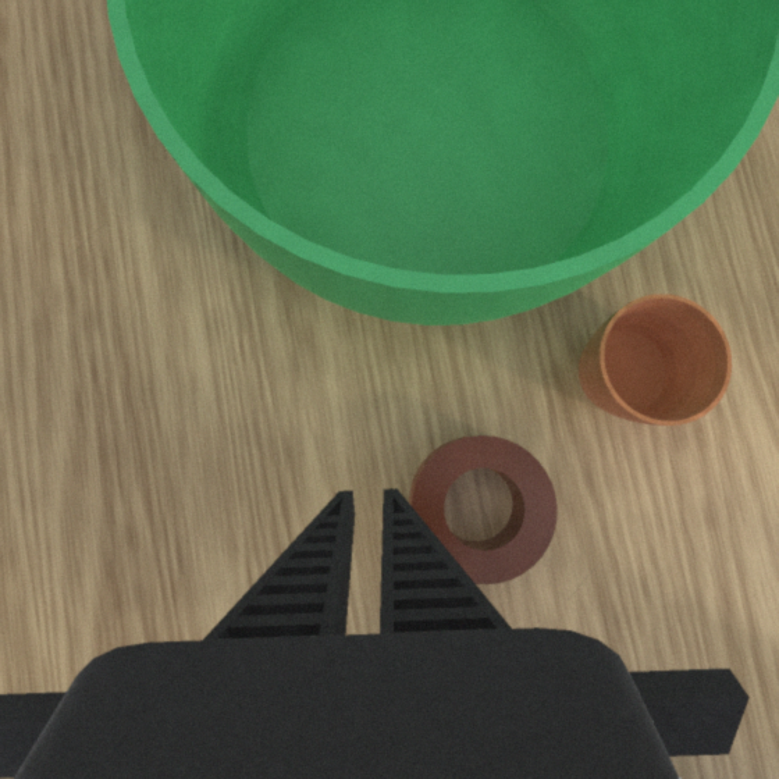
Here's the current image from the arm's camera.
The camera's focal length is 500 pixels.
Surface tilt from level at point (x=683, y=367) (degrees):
78 deg
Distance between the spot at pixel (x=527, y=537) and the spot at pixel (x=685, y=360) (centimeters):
10 centimetres
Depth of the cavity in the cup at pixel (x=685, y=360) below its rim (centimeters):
3 centimetres
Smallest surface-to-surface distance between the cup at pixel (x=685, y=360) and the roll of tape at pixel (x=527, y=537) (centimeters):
3 centimetres
